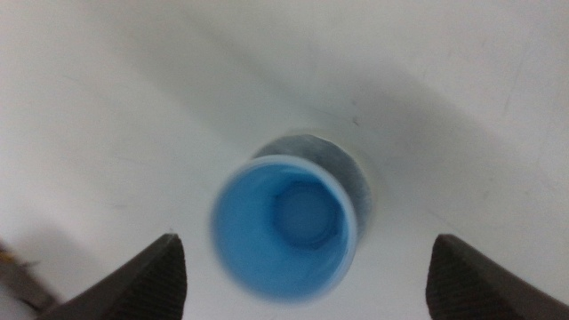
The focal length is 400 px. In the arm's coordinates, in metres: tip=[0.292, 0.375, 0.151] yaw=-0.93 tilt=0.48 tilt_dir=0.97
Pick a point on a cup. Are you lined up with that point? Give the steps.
Cup: at (286, 225)
Where the gripper would land: (329, 235)
Offset right in the picture ≈ -0.027 m
Offset up in the picture ≈ 0.006 m
Picture right, in the arm's axes = (cos(yaw), sin(yaw)) = (cos(-0.93), sin(-0.93)) = (0.598, -0.802)
Picture up, in the arm's axes = (-sin(yaw), cos(yaw)) = (0.802, 0.598)
Move = offset right · picture right + offset up · picture up = -0.027 · (0.598, -0.802) + 0.006 · (0.802, 0.598) = (-0.011, 0.025) m
New position = tip + move = (0.292, 0.375) + (-0.011, 0.025) = (0.281, 0.400) m
Length of the move = √((-0.011)² + 0.025²) = 0.027 m
Lined up (within 0.02 m)? 0.027 ≥ 0.02, so no
